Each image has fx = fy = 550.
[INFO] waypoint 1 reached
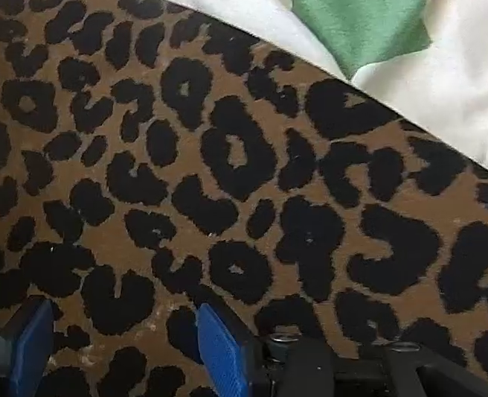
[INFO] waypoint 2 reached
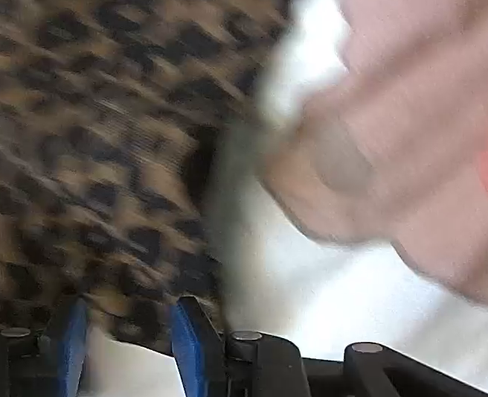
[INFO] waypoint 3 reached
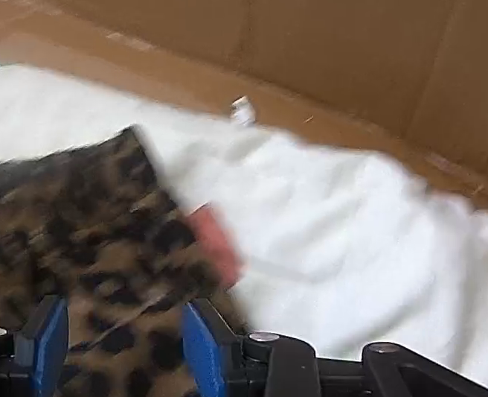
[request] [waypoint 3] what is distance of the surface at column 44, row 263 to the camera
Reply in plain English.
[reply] Its depth is about 25.2 centimetres.
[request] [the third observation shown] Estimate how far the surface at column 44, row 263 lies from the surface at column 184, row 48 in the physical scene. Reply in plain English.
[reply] Roughly 19.7 centimetres.
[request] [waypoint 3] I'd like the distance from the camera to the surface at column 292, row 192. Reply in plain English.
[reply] I'd estimate 29.5 centimetres.
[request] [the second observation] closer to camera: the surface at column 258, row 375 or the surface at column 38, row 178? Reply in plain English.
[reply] It looks like the surface at column 258, row 375 is nearer.
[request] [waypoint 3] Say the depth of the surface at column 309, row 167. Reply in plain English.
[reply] About 30.2 centimetres from the camera.
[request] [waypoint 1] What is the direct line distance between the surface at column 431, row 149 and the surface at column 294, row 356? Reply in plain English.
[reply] That's roughly 10.2 centimetres.
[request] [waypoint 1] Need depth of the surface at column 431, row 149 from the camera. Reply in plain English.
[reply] Close to 17.1 centimetres.
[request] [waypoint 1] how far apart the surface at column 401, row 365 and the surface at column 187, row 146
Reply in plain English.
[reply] I'd say 12.9 centimetres.
